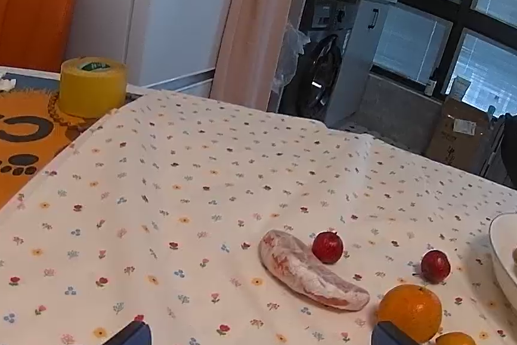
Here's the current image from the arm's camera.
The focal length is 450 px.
Question: Which direction should a lid resting on the orange seen at (411, 308) be shifted in the image to cover the peeled pink segment seen at (289, 259) instead, left or right?
1. left
2. right
Answer: 1

Question: If the image were rotated 90 degrees counterclockwise, would the yellow tape roll seen at (90, 82) be below or above the peeled pink segment seen at (289, 259)?
1. above
2. below
Answer: 2

Question: To keep the orange seen at (411, 308) from colliding with the yellow tape roll seen at (90, 82), which sideways direction in the image should it not be moved, right or left?
1. right
2. left
Answer: 2

Question: With +z pointing forward from the camera, does the peeled pink segment seen at (289, 259) have the greater z coordinate compared with the yellow tape roll seen at (90, 82)?
1. no
2. yes
Answer: 1

